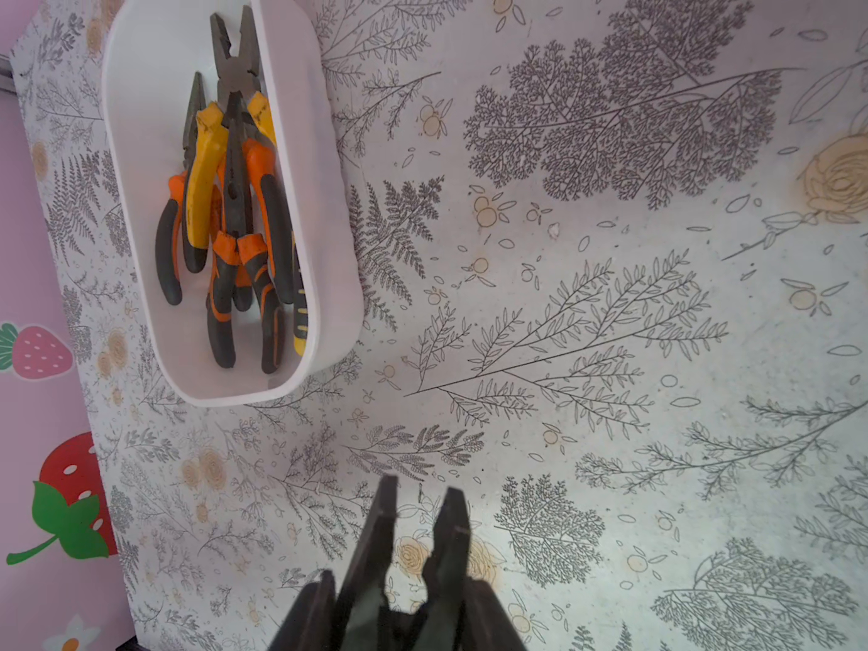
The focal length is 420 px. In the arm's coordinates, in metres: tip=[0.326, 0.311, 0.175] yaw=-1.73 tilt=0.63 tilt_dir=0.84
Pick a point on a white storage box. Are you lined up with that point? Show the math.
White storage box: pixel (159, 43)
Where the gripper would land if it went straight down: (394, 610)
Error right in the picture ~ -0.267 m
Error up in the picture ~ 0.235 m
Picture right, in the arm's axes = (cos(yaw), sin(yaw)) = (cos(-1.73), sin(-1.73)) = (-0.159, -0.987)
Picture up, in the arm's axes = (-sin(yaw), cos(yaw)) = (0.987, -0.159)
Move = error right * picture right + error up * picture up = -0.267 * (-0.159, -0.987) + 0.235 * (0.987, -0.159) = (0.274, 0.226) m
Target = tip + move = (0.326, 0.311) + (0.274, 0.226) = (0.600, 0.537) m
Distance to move = sqrt(0.274**2 + 0.226**2) = 0.355 m
Lined up (within 0.02 m)? 0.355 >= 0.02, so no
